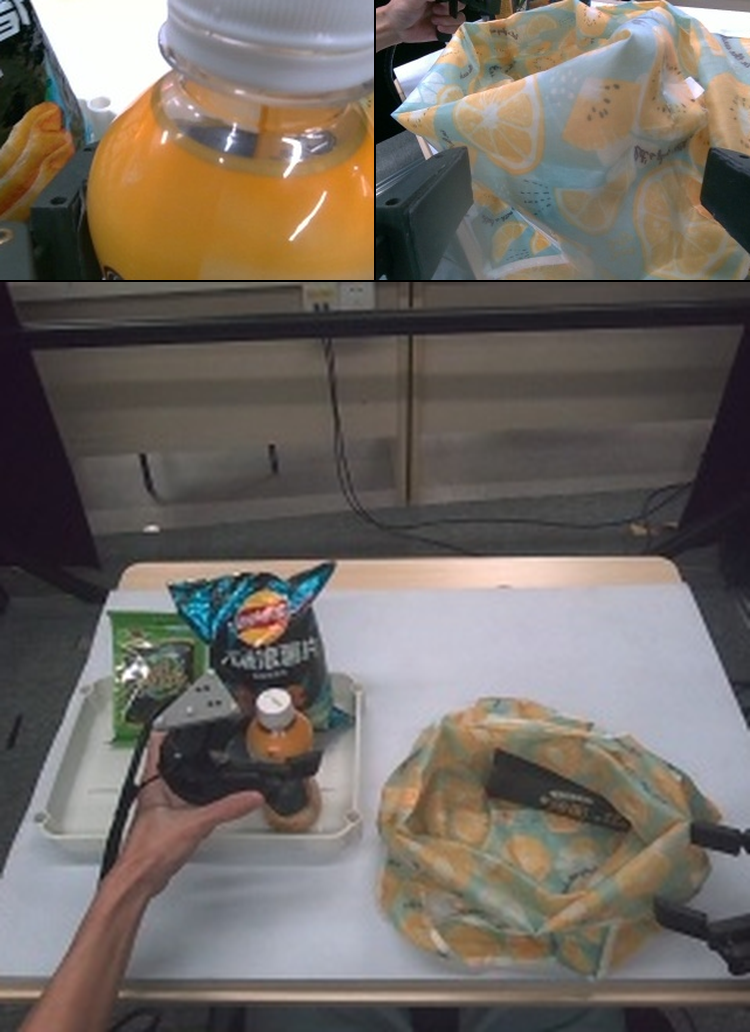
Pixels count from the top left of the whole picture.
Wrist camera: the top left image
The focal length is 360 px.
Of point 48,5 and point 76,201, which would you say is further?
point 48,5

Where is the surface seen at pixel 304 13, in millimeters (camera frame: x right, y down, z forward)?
(16, -17, 48)

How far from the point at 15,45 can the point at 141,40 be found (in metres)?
0.242

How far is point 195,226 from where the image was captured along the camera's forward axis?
6.0 cm

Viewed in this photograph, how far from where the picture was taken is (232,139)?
0.197 feet

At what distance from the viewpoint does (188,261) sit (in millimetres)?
60

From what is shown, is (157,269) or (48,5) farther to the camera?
(48,5)

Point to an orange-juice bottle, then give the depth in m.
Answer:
[241,214], 0.058 m

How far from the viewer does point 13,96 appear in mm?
118

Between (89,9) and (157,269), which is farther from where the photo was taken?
(89,9)

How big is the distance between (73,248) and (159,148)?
1.07 inches

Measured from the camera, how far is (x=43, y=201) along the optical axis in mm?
72

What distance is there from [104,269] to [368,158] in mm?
55

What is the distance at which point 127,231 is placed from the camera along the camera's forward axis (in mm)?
65

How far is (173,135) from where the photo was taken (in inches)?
2.51

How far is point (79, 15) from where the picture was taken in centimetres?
37.5

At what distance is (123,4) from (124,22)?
0.042 meters

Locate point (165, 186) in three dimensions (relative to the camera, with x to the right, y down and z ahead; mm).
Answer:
(-4, 8, 62)
